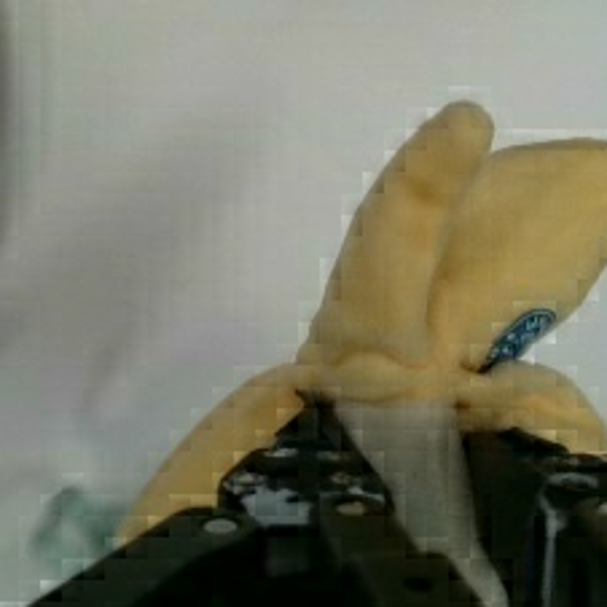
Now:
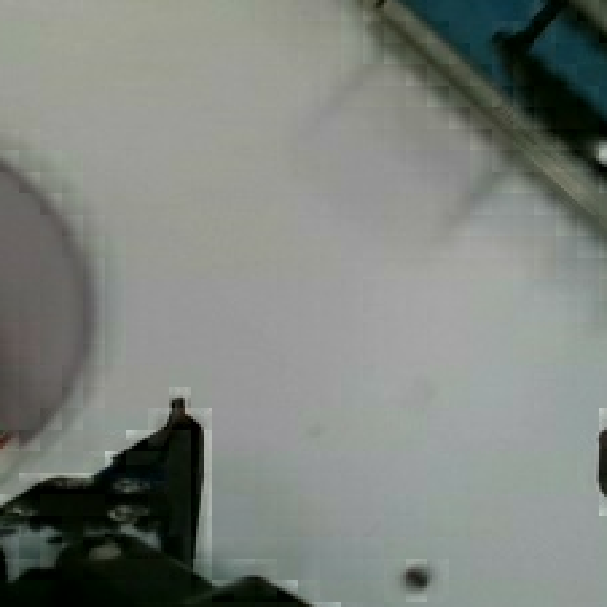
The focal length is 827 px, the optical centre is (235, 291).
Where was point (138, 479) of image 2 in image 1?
on the gripper
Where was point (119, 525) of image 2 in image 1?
on the gripper
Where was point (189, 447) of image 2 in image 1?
on the gripper
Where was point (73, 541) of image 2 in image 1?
on the gripper
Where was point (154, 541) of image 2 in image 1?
on the gripper
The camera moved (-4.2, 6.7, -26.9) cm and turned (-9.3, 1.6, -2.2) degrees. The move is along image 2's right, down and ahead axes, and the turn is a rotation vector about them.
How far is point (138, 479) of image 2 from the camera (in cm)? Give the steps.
Match in image 1: it moves with the camera, so can't triangulate
Depth by eye ≈ 12.5 cm
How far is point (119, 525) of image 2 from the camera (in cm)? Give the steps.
Match in image 1: it moves with the camera, so can't triangulate
Depth by eye ≈ 11.0 cm
